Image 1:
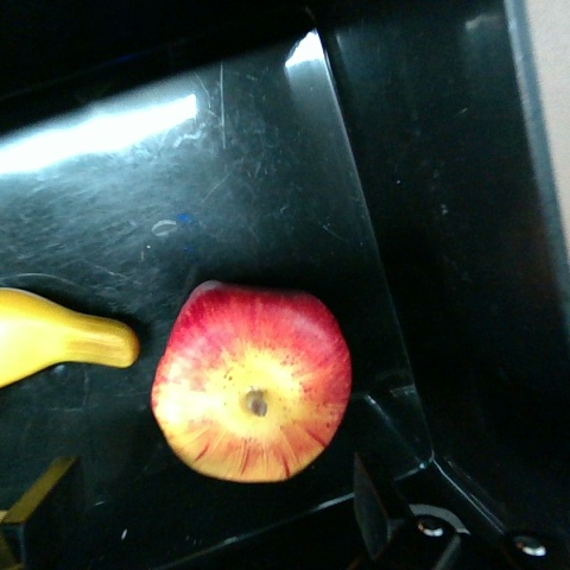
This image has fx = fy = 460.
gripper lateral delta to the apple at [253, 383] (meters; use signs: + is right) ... 0.011
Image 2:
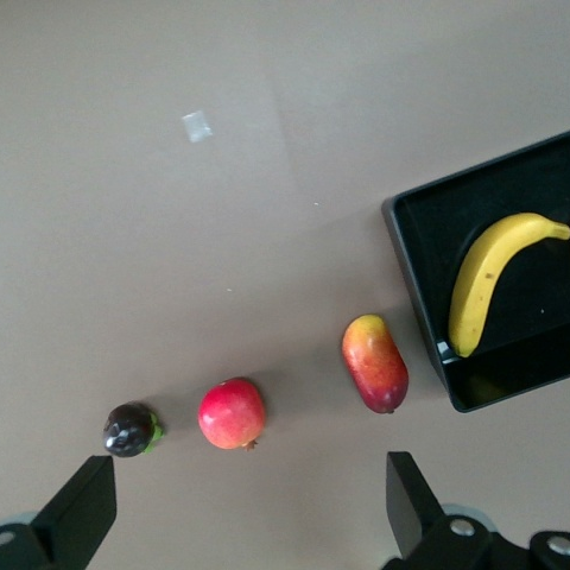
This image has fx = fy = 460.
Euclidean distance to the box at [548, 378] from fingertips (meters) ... 0.428
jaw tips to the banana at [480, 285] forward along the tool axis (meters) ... 0.356
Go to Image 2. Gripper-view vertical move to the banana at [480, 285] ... up
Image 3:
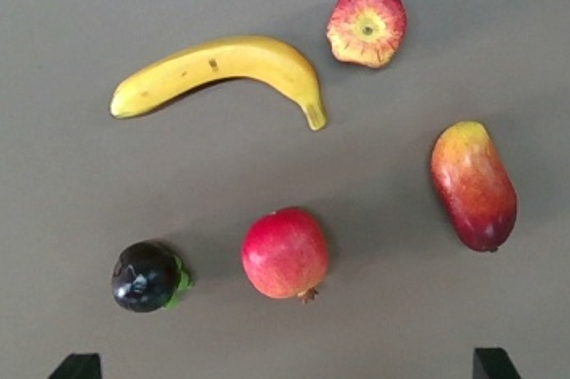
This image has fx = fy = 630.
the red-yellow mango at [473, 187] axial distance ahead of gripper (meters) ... 0.378
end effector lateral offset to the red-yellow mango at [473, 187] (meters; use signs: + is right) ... 0.132
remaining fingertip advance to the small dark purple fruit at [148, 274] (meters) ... 0.379
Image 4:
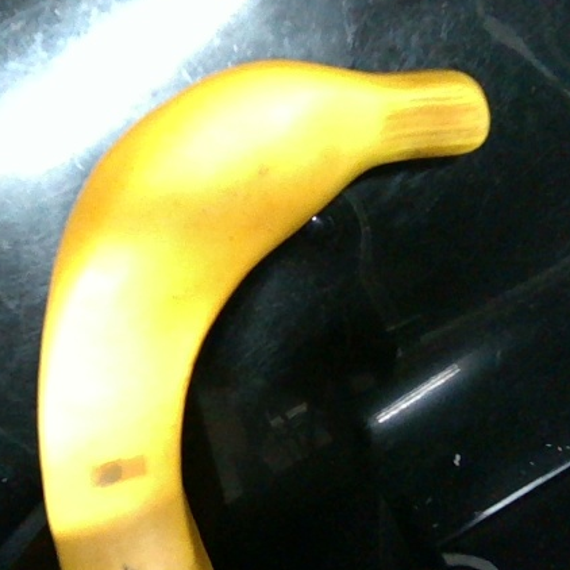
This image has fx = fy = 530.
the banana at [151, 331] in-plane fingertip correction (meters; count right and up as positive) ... -0.011, 0.063
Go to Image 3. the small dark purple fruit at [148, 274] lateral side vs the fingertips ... left
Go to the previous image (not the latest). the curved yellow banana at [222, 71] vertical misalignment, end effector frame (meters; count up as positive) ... 0.076
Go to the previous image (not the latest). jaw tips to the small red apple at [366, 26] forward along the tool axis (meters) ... 0.353
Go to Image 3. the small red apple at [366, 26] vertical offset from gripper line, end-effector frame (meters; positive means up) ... 0.112
